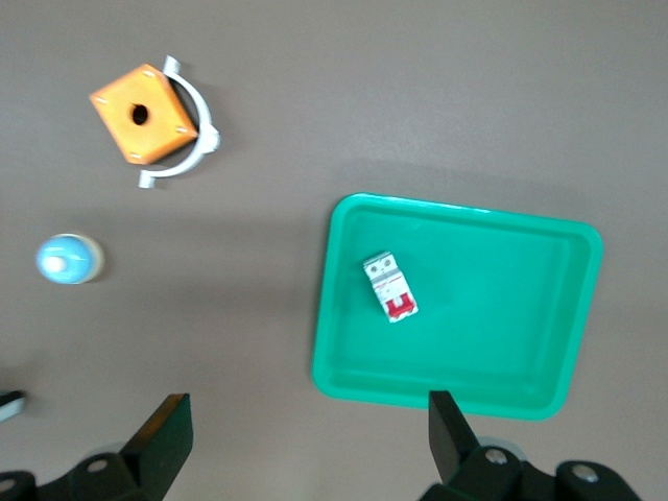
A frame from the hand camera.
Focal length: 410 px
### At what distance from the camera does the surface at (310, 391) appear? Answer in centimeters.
54.6

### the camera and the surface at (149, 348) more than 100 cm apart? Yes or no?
no

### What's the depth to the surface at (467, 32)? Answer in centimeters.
46.1

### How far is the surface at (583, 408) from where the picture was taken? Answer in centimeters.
55.0

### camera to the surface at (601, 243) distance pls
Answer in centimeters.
48.2

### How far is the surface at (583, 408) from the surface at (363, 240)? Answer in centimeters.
38.6

